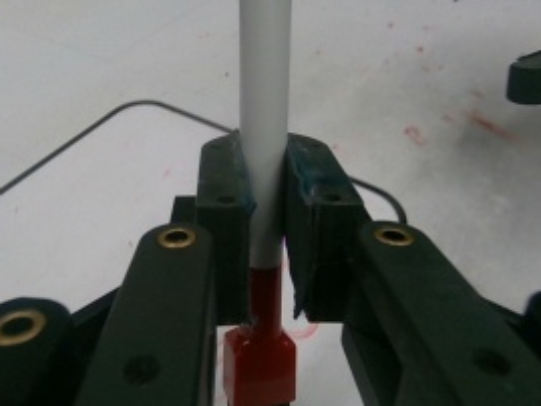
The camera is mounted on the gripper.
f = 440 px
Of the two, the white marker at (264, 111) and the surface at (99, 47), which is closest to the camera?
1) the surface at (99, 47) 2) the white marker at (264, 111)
2) the white marker at (264, 111)
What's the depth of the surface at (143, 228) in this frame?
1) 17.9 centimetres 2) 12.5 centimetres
1) 17.9 centimetres
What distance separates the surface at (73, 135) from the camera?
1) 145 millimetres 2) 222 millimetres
2) 222 millimetres
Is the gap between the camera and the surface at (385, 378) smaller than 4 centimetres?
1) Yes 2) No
2) No
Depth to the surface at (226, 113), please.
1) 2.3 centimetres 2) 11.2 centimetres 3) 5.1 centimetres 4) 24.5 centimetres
4) 24.5 centimetres
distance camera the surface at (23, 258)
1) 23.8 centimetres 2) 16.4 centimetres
2) 16.4 centimetres
